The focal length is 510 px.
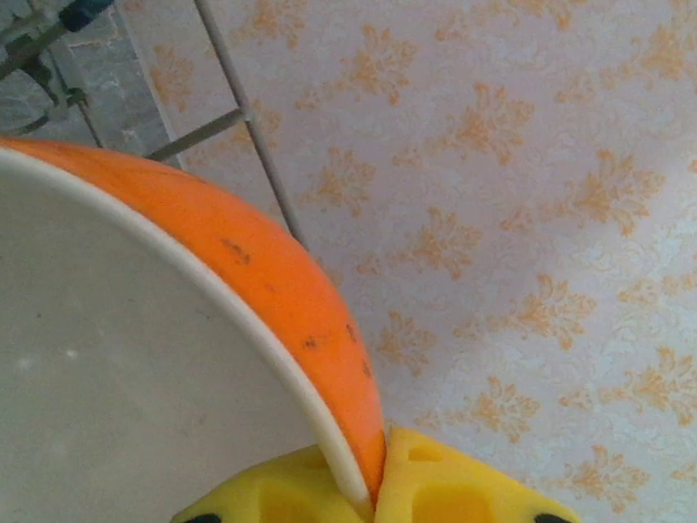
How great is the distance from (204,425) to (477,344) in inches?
11.45

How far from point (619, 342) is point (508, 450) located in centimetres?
12.9

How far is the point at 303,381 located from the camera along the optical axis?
6.5cm

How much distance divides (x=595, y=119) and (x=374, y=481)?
0.319 metres

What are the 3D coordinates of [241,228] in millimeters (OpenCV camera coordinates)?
(-16, -5, 77)

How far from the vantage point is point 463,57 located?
1.132 ft

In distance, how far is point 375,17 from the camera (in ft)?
1.192

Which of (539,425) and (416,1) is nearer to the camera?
(416,1)

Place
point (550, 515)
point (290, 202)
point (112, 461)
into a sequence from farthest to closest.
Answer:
point (290, 202), point (112, 461), point (550, 515)

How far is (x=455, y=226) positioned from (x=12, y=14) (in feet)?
1.019

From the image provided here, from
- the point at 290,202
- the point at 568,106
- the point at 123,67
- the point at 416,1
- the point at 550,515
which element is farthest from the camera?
the point at 290,202

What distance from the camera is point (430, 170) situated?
0.375m

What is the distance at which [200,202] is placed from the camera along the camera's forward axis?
0.075m

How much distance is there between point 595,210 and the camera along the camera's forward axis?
0.333 metres

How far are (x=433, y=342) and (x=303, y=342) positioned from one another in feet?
1.157

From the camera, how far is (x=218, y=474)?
0.140 m

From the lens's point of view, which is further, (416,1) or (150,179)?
(416,1)

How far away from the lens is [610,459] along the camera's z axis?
0.371 metres

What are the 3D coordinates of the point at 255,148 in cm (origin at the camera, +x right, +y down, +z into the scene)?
(-7.8, -9.6, 43.4)

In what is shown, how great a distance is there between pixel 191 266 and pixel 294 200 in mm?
373

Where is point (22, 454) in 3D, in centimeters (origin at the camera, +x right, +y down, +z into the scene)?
(-8.4, 5.0, 13.4)

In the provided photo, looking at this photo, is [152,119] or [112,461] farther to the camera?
[152,119]

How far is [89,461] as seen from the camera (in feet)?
0.458
